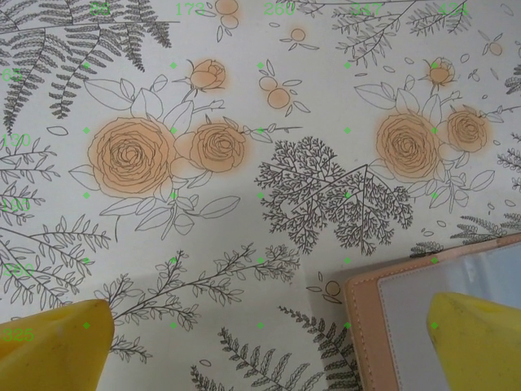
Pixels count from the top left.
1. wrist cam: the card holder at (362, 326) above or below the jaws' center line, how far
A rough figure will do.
Down by 5 centimeters
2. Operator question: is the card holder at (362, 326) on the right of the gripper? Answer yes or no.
Yes
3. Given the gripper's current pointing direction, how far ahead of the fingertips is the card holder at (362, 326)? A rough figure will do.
4 centimeters
